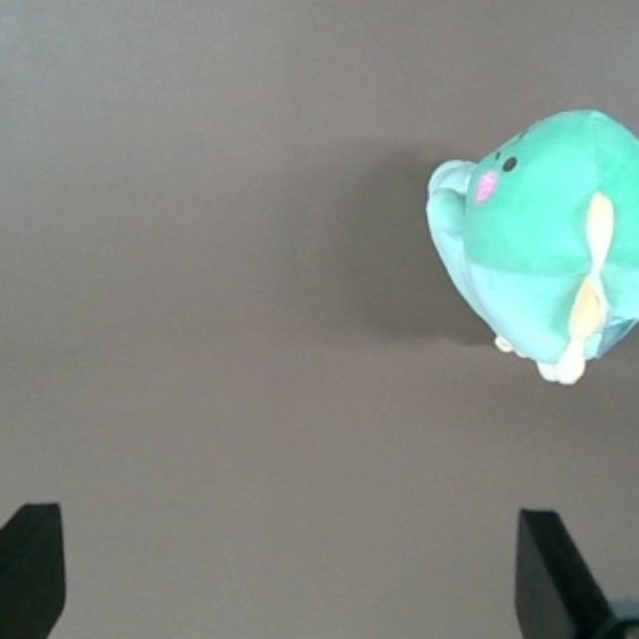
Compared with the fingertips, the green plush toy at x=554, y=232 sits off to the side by 106mm right.
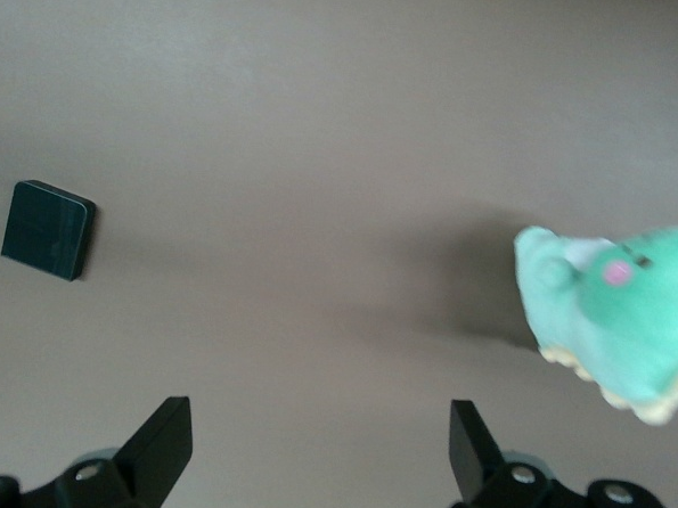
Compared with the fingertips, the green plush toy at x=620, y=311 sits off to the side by 186mm right.
